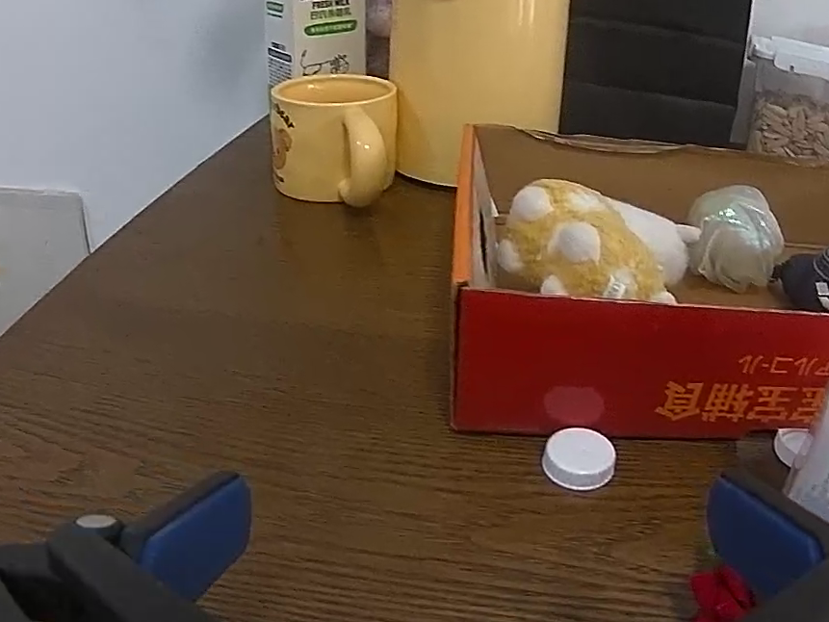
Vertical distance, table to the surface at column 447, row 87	8.1 cm
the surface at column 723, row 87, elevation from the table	7.7 cm
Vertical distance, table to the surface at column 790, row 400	2.8 cm
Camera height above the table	20.7 cm
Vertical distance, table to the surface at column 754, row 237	4.4 cm
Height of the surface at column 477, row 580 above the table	0.0 cm
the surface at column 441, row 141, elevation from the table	3.9 cm
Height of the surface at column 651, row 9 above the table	13.9 cm
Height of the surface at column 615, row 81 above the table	6.7 cm
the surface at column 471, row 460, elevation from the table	0.0 cm
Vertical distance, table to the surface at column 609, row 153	5.9 cm
